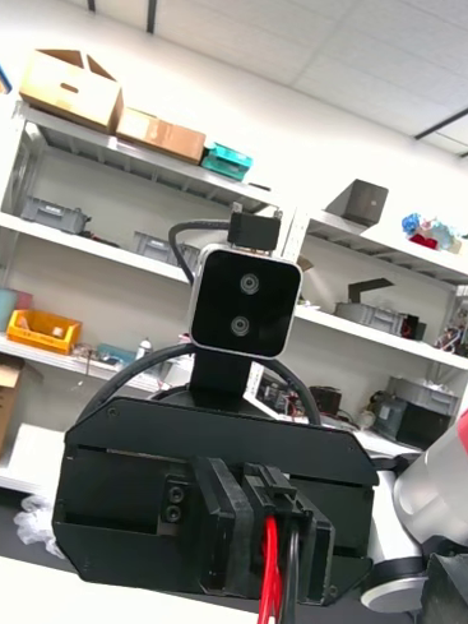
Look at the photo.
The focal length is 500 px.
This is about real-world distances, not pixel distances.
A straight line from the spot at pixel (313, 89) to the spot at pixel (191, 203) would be 1.01 metres long.
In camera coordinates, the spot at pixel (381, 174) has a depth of 3.23 metres.
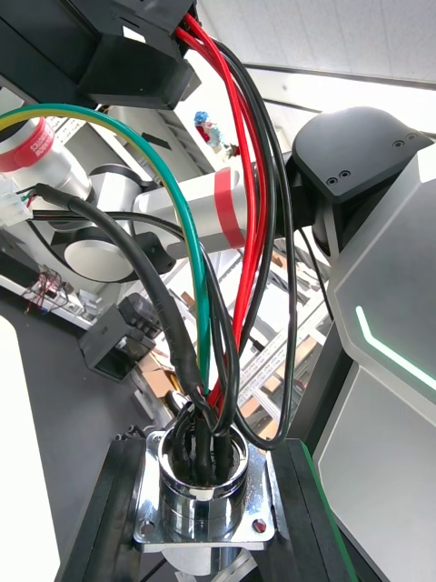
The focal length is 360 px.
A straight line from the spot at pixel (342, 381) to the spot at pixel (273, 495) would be 0.17 metres long.
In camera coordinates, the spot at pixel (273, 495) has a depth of 0.09 metres.
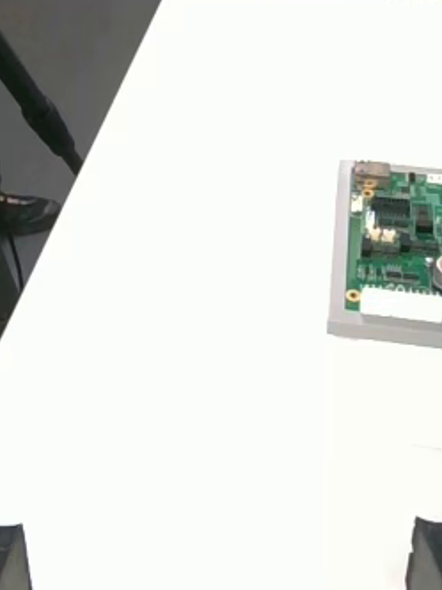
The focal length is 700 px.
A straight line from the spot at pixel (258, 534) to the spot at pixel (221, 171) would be 0.40 metres long.
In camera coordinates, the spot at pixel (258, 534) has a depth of 0.51 metres.
